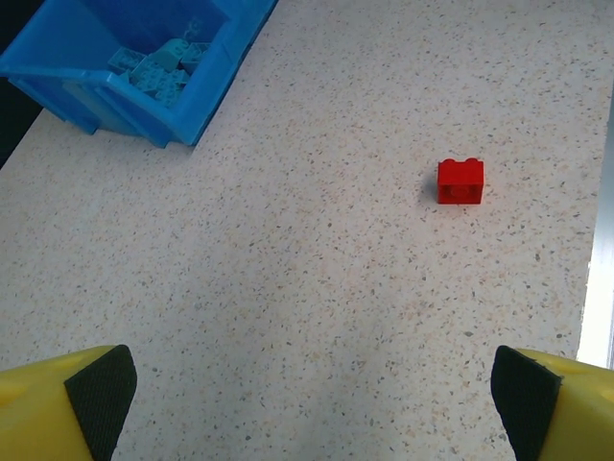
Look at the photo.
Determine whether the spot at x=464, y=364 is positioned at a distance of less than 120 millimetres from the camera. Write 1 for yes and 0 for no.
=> 0
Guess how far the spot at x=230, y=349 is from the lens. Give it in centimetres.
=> 30.7 centimetres
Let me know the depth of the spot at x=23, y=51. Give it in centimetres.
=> 42.5 centimetres
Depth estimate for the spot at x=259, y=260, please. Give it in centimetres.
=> 33.2 centimetres
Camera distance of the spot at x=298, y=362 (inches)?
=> 11.2 inches
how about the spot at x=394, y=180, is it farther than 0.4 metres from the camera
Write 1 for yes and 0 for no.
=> 0
